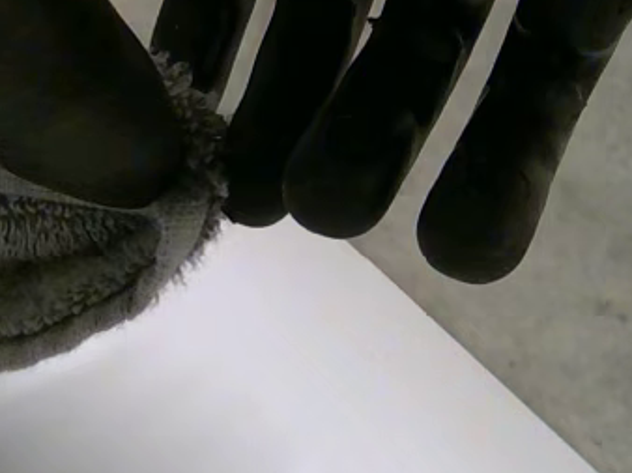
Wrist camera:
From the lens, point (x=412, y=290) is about 0.683 m away.
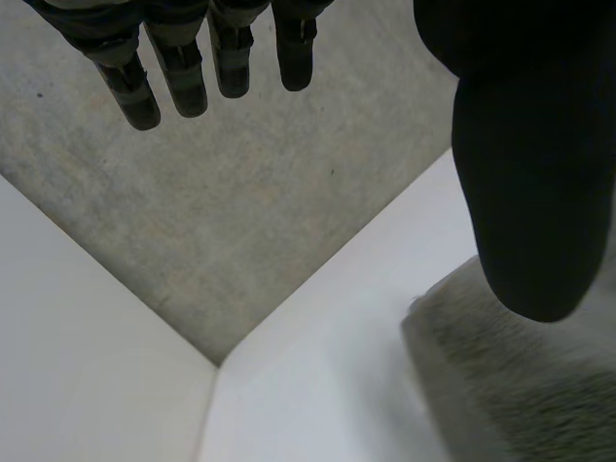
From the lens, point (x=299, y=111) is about 0.581 m away.
